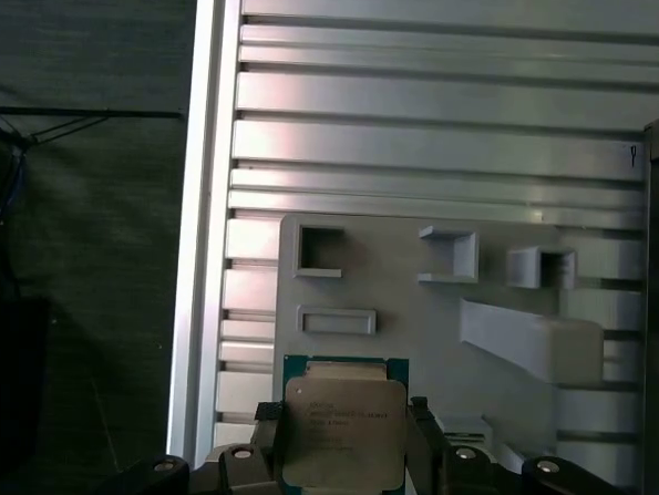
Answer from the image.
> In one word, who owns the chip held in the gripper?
Unknown
> how far is the slatted aluminium table @ (431,110) from the cpu @ (342,431) in real life
278 millimeters
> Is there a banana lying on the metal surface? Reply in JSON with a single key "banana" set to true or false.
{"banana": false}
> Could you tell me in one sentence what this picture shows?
A black gripper holds a processor chip above a grey plate with raised plastic parts, which rests on a ridged metal surface beside a dark floor.
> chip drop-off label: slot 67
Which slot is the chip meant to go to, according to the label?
Slot 67
